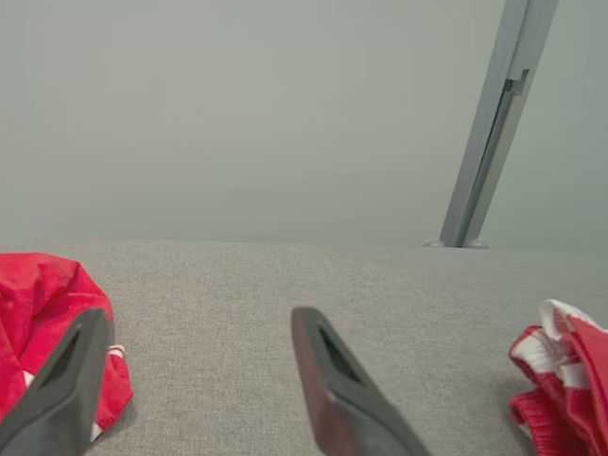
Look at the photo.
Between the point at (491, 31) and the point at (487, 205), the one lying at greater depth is the point at (487, 205).
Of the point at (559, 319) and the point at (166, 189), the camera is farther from the point at (166, 189).
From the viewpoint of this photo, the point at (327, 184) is 76.4 centimetres away.
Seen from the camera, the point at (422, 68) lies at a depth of 71.4 centimetres.
